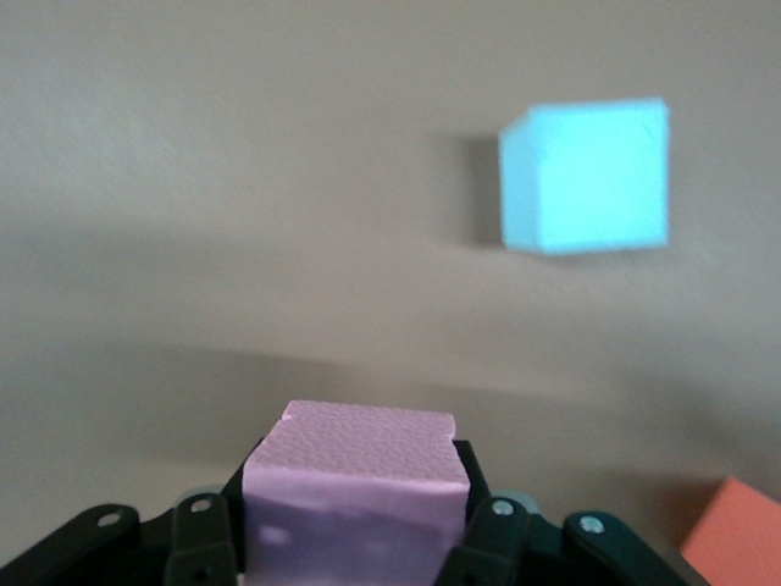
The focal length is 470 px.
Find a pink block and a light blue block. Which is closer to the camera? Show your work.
Pink block: pixel (354, 488), depth ~ 11.6 cm
Light blue block: pixel (585, 175), depth ~ 20.9 cm
Depths: 11.6 < 20.9
Answer: pink block
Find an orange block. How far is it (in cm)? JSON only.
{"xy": [737, 537], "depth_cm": 26.4}
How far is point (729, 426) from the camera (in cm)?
28.6
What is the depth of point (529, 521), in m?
0.112
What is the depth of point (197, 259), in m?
0.261
